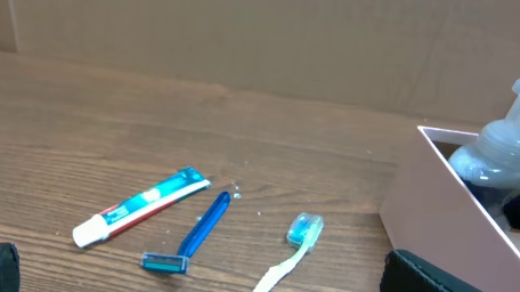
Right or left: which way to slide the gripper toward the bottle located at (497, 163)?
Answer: Right.
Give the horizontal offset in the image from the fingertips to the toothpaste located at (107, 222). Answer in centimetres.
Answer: Left 7.9 cm.
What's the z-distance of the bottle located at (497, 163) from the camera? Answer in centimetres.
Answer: 27.9 cm.
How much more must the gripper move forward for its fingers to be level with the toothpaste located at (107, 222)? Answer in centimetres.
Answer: 16.7 cm.
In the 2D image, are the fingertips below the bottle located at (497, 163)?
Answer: Yes.
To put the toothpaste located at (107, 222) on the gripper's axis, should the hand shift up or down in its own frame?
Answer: Down.
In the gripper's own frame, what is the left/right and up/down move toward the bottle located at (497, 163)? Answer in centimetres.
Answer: Right 22.3 cm, then down 7.3 cm.
